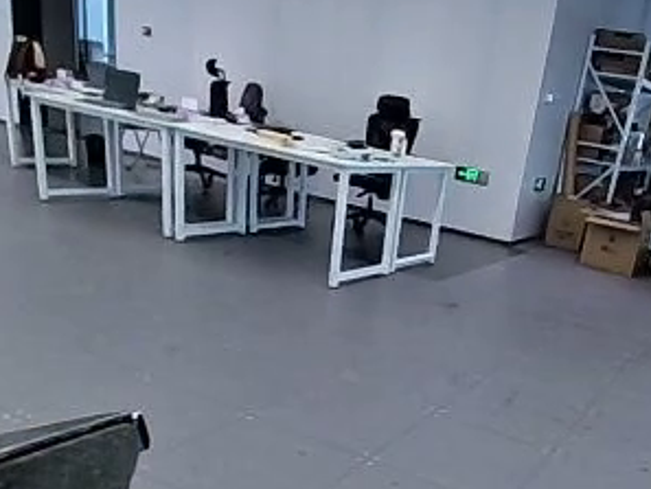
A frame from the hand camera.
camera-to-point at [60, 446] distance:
88 millimeters
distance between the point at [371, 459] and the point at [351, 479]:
140 millimeters
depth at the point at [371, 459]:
2030 millimeters
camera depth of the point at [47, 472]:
84 millimeters
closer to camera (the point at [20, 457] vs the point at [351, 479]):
the point at [20, 457]
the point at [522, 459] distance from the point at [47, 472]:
2191 millimeters
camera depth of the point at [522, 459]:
2058 millimeters
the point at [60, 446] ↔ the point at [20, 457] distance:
7 millimeters
